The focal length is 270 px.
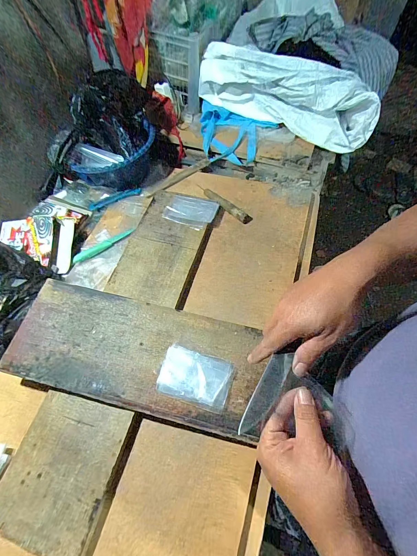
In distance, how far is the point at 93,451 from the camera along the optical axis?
433mm

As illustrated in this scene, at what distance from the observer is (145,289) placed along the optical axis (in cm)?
57.5

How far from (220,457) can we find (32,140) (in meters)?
0.806

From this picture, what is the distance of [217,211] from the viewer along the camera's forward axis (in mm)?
674

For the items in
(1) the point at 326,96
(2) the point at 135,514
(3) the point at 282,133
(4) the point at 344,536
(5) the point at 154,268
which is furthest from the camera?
(3) the point at 282,133

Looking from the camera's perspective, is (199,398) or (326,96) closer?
(199,398)

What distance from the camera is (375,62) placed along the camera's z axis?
842 mm

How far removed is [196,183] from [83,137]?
12.28 inches

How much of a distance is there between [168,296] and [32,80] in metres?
0.575

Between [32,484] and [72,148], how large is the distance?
2.377 ft

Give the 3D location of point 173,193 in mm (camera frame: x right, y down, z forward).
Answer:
(-90, -219, 716)

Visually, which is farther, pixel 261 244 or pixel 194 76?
pixel 194 76

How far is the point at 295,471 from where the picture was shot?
0.252m

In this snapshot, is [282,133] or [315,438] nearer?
[315,438]

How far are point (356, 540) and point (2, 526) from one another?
1.552 ft

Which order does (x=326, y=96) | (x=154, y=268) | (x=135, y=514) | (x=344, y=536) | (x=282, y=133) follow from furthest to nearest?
(x=282, y=133), (x=326, y=96), (x=154, y=268), (x=135, y=514), (x=344, y=536)

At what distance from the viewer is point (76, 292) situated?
20.98 inches

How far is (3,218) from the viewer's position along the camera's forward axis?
2.249 ft

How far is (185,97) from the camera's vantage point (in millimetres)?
804

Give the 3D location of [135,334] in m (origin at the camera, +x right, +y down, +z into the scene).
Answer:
(-0.132, 0.102, 0.498)

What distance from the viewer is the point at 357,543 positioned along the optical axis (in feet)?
0.729

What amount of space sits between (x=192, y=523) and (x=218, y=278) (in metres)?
0.409

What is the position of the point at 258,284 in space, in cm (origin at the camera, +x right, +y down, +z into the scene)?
(10.7, 1.4, 58.6)
